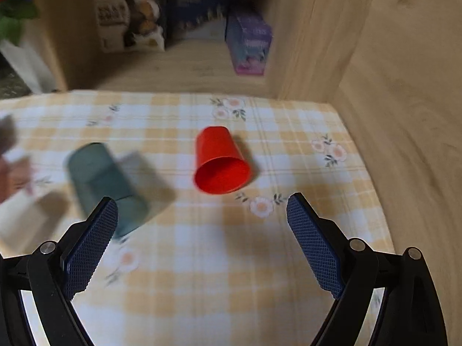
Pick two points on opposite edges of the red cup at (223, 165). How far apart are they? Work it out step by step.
Actual size: about 8.6 cm
Opposite edges: (223, 126), (223, 194)
Size in pixels = 194 - 126 = 68 px
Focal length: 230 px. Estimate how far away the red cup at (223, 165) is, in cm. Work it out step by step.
Distance from the camera = focal length * actual size / size in pixels = 230 * 8.6 / 68 = 29.1 cm
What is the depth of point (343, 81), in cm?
37.7
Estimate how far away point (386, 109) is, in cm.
26.7
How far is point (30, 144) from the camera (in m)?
0.310
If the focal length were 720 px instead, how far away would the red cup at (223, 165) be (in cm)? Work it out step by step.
Distance from the camera = focal length * actual size / size in pixels = 720 * 8.6 / 68 = 91.1 cm
